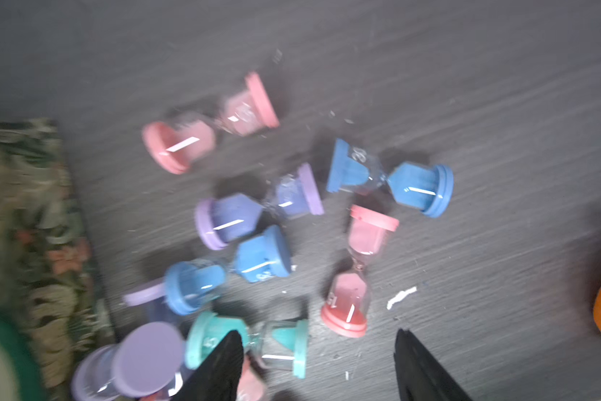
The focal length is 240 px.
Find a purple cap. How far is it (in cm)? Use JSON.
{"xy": [148, 359], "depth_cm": 17.6}
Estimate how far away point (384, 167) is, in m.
0.235
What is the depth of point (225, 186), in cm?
23.8
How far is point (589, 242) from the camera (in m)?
0.235
